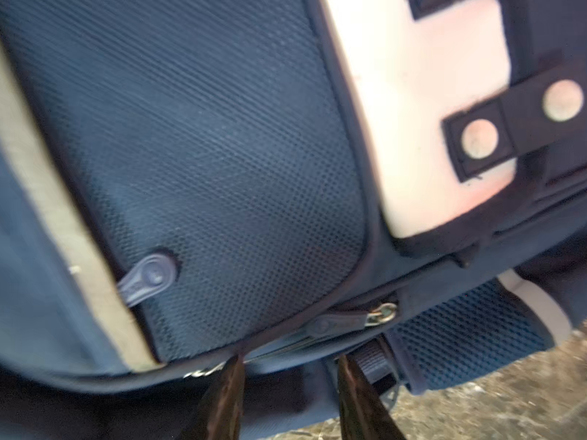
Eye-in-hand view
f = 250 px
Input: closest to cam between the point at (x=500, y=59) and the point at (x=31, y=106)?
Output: point at (x=31, y=106)
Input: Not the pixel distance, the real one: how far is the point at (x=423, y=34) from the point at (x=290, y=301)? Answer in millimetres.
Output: 101
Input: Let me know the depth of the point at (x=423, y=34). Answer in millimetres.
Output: 88
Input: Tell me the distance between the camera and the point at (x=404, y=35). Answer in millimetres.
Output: 86
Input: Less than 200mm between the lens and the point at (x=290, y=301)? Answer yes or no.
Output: yes
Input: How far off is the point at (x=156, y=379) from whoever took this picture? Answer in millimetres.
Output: 93
